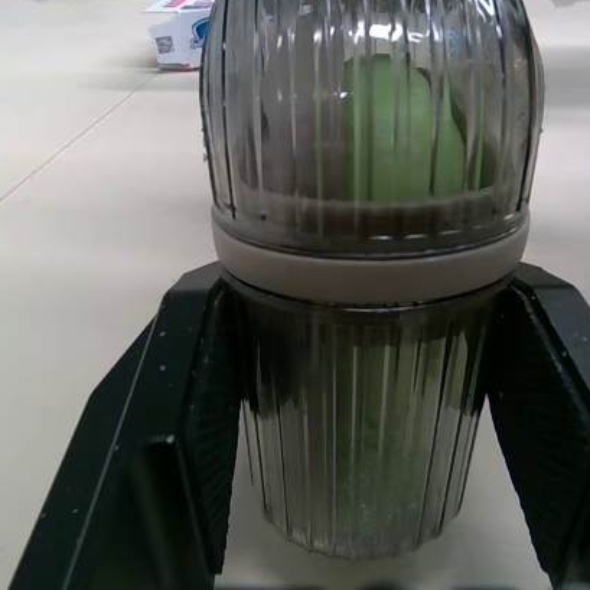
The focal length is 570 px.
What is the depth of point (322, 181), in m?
0.063
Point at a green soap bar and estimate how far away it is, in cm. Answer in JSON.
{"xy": [401, 157], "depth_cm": 6.1}
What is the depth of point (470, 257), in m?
0.066
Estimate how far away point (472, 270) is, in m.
0.067
